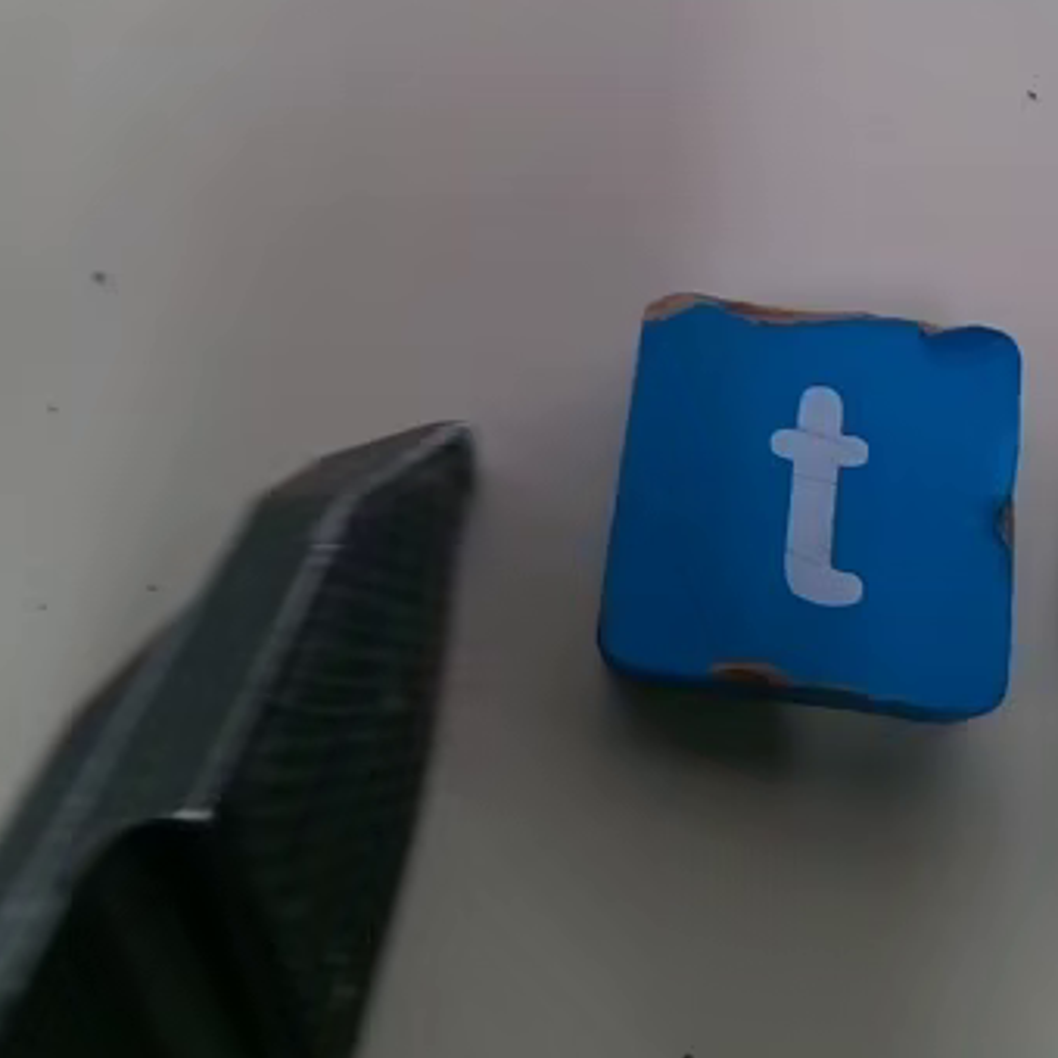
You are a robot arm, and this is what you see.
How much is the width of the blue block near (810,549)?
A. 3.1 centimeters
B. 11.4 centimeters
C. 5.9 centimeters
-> A
